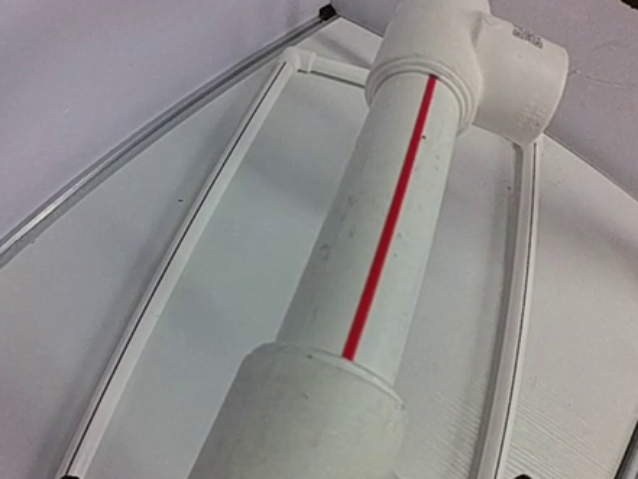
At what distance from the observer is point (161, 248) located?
21.27 inches

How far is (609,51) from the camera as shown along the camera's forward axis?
0.589 m

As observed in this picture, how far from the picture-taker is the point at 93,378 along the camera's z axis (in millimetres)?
452

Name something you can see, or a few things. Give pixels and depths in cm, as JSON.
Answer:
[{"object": "raised white pipe", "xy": [407, 193], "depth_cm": 10.5}]

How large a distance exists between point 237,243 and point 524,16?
0.530m

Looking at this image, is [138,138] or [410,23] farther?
[138,138]

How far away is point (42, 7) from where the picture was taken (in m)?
0.414

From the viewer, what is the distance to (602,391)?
497 mm

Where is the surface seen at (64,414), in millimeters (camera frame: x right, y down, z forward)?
(-254, 174, 427)

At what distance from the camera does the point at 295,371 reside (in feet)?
0.267

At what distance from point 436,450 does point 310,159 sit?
382 millimetres

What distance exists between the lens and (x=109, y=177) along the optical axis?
591mm

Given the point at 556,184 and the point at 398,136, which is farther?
the point at 556,184

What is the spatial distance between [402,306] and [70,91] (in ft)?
1.816

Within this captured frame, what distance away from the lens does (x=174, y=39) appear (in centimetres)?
60.6

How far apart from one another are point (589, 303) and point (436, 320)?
21.8 cm

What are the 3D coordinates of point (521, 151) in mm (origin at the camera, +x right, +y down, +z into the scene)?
(301, -132, 684)
